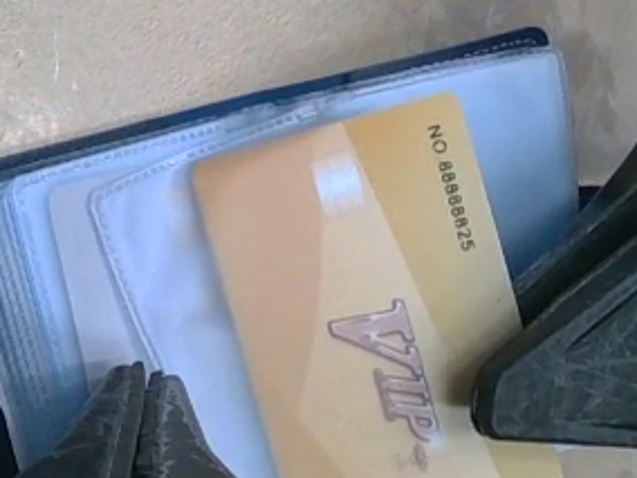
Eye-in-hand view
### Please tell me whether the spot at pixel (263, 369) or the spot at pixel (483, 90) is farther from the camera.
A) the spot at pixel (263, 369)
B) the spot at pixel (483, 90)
B

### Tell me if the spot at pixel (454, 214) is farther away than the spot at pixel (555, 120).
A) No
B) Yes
A

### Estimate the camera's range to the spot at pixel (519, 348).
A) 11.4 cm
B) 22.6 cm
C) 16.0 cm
C

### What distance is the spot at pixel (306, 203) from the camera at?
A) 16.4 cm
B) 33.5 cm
A

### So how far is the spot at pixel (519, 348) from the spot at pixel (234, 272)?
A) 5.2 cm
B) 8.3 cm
A

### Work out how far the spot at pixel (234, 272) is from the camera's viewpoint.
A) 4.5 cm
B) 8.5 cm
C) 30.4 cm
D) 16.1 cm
D

